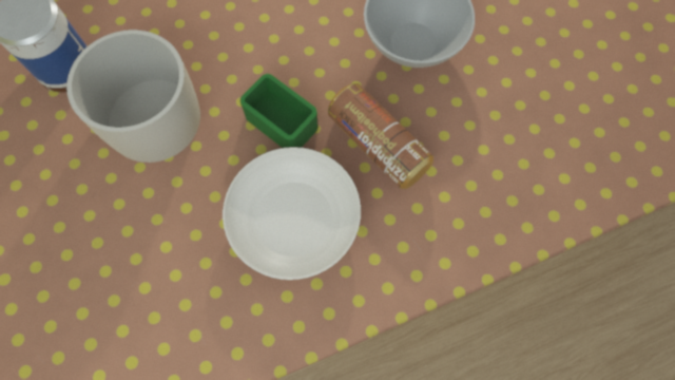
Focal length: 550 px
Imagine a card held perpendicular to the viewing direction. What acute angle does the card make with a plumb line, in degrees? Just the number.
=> 70
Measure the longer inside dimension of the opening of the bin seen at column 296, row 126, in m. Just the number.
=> 0.074
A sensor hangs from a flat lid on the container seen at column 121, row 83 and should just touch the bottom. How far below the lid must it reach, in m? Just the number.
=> 0.092
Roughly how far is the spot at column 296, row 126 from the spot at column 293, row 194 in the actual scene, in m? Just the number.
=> 0.090
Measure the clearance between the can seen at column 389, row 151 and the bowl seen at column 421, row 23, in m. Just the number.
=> 0.046
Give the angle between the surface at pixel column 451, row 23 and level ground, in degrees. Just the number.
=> 53
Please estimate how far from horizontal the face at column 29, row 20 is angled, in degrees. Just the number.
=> 0
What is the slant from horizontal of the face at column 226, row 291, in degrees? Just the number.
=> 0
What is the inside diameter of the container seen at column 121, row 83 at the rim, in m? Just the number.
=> 0.117
